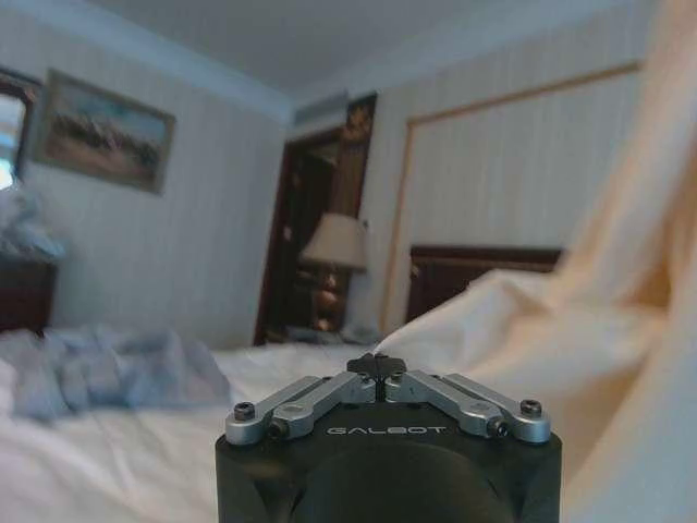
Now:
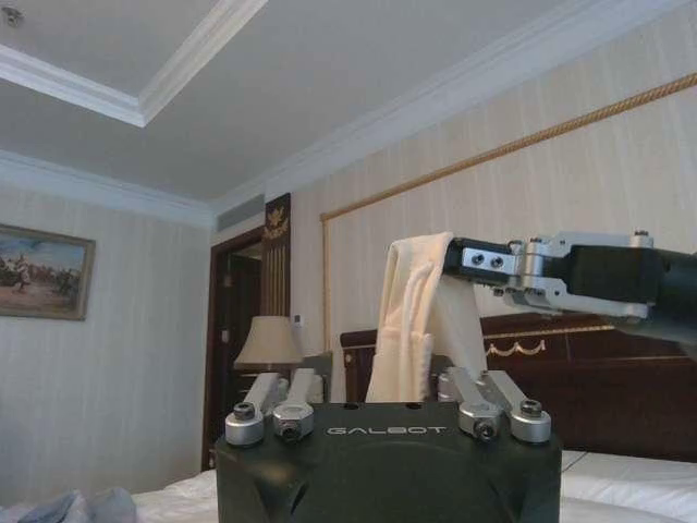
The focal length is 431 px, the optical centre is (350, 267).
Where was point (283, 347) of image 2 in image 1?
[349, 249]
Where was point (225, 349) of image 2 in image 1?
[286, 247]
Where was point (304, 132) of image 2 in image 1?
[406, 22]
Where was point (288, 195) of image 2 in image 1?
[374, 95]
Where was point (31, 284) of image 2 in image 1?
[115, 151]
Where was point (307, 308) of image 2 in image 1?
[378, 215]
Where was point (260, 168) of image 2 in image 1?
[349, 61]
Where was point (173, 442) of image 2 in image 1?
[229, 323]
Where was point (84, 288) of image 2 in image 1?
[162, 162]
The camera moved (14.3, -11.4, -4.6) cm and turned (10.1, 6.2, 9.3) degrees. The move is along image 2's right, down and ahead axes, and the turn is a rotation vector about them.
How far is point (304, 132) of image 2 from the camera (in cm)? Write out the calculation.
In image 1: (406, 22)
Lens distortion: small
Corrected for the turn = (406, 22) rotated by (-10.1, -6.2, -9.3) degrees = (326, 113)
Parallax in x = 326 - 304 = 22 px
Pixels from centre = 326 - 350 = -24 px
Depth = (focal length * move right - pixels from centre * move ahead) / parallax = (431 * 14.3 - (-24) * (-4.6)) / 22 = (6163.3 - 110.4) / 22 = 6052.9 / 22 = 275.1 cm
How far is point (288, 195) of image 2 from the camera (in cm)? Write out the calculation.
In image 1: (374, 95)
Lens distortion: small
Corrected for the turn = (374, 95) rotated by (-10.1, -6.2, -9.3) degrees = (307, 180)
Parallax in x = 307 - 288 = 19 px
Pixels from centre = 307 - 350 = -43 px
Depth = (focal length * move right - pixels from centre * move ahead) / parallax = (431 * 14.3 - (-43) * (-4.6)) / 19 = (6163.3 - 197.8) / 19 = 5965.5 / 19 = 314.0 cm
